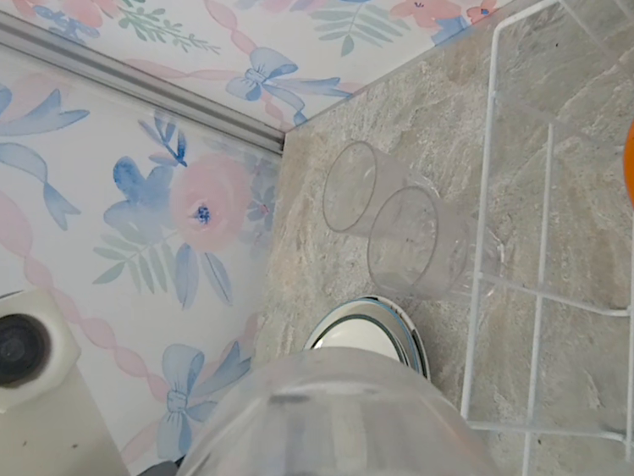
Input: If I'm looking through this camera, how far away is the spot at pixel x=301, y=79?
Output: around 76cm
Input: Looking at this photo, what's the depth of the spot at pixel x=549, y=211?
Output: around 42cm
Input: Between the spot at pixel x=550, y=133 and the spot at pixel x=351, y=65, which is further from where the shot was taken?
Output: the spot at pixel x=351, y=65
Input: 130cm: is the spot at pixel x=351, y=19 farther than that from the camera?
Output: no
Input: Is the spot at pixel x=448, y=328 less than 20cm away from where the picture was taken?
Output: no
